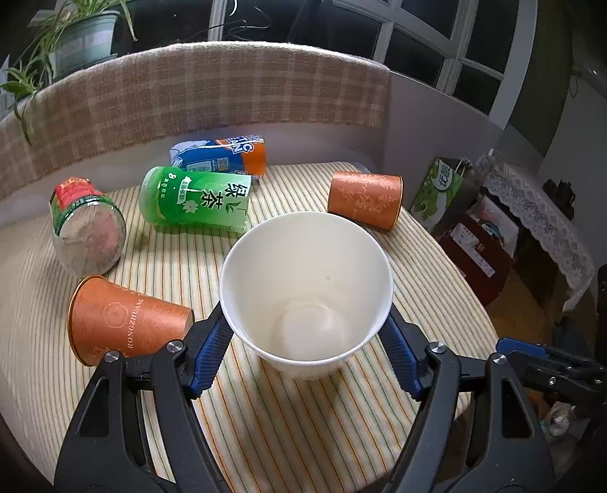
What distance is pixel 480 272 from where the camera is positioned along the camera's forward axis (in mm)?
497

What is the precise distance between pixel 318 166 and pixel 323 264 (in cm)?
29.1

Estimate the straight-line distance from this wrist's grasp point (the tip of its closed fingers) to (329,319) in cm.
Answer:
3.2

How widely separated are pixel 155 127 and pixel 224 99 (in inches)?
4.20

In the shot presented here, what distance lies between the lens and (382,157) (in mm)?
506

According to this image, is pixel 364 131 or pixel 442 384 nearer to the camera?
pixel 442 384

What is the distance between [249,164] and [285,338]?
0.224 m

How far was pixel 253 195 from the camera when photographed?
0.305 m

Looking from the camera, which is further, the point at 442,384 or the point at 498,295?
the point at 498,295

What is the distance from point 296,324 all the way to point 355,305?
42 millimetres

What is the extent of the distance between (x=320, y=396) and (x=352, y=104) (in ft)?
1.397

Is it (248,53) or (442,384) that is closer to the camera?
(442,384)

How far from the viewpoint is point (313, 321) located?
0.149m

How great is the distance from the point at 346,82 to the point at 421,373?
40.7 cm

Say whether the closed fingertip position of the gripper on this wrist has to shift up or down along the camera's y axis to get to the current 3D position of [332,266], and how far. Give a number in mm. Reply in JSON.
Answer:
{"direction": "up", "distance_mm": 20}

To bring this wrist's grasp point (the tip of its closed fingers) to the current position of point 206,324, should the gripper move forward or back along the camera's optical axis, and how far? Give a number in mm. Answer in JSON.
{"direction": "back", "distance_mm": 44}

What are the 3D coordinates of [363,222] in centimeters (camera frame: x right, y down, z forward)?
(7.5, -2.3, 28.8)

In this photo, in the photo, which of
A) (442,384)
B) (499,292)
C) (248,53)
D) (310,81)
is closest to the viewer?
(442,384)

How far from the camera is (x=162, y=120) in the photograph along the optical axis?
9.80 inches

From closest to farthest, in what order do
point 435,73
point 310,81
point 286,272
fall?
point 286,272
point 310,81
point 435,73

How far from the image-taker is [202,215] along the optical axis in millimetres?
215

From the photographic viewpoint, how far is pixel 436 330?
0.666 ft

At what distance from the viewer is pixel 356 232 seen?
11.4 cm

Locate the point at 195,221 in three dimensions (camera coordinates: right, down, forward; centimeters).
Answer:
(-11.1, -1.9, 21.9)

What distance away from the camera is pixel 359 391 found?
15.6cm

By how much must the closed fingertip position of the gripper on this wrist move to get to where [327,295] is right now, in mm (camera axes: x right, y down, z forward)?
(16, 1, 18)

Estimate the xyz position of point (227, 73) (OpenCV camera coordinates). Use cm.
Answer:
(-10.4, -22.6, 24.4)
